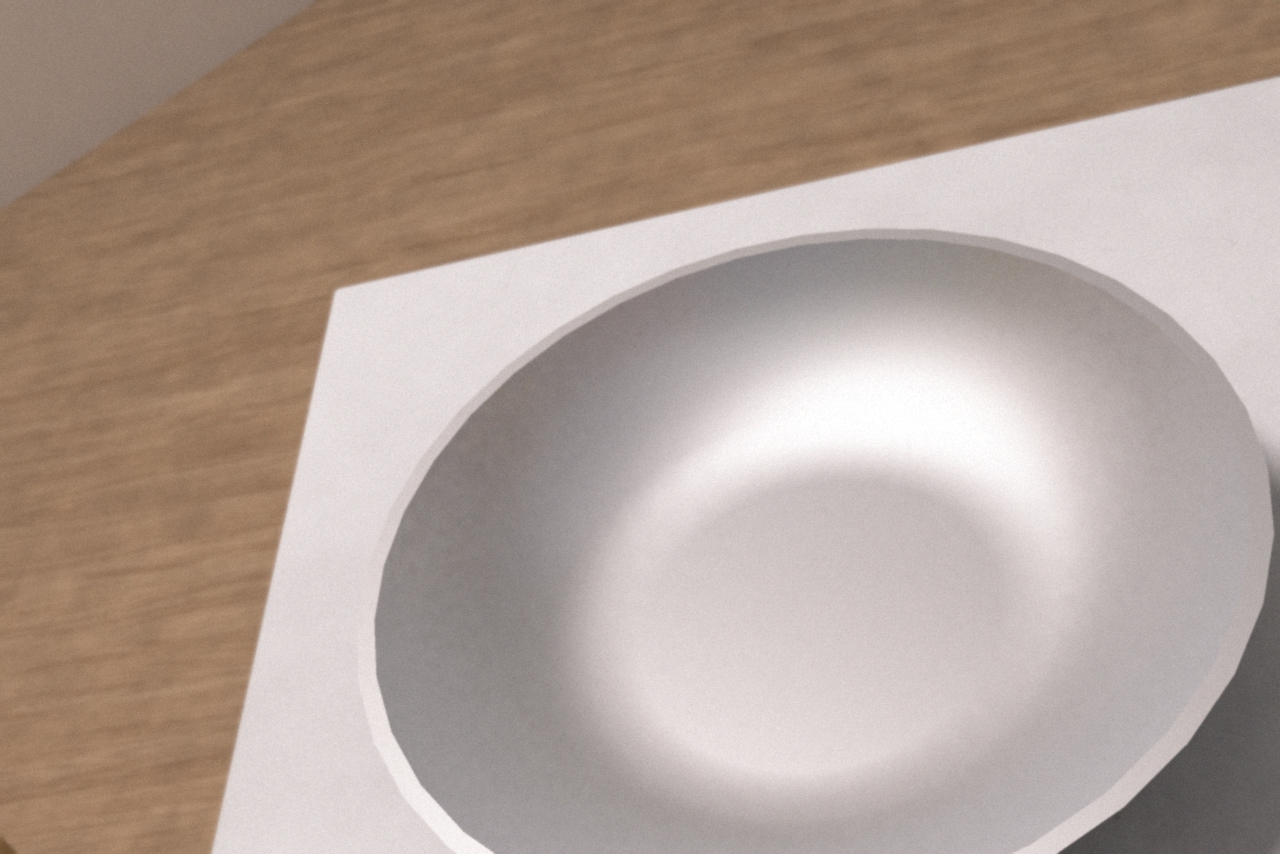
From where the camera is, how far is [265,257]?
2123mm

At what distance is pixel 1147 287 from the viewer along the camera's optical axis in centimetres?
31.9

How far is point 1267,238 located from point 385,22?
230.3 cm

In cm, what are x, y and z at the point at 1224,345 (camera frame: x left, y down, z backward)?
(-10.7, -1.5, -30.3)

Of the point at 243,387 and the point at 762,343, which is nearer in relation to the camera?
the point at 762,343

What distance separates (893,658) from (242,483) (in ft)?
5.300

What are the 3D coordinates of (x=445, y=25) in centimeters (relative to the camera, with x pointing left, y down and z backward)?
(28.5, -58.8, -243.3)

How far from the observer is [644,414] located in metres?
0.314

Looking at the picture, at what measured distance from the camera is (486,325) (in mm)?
369

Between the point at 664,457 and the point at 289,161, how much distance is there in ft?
6.759

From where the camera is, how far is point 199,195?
7.486ft

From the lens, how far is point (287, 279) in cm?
207.3

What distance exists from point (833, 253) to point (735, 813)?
0.109 m

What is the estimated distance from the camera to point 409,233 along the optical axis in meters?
2.070

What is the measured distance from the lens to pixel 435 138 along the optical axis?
2215mm

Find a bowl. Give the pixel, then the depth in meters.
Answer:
(820, 562), 0.288 meters

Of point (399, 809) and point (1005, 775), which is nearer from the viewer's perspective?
point (1005, 775)

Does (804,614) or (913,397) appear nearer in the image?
(804,614)
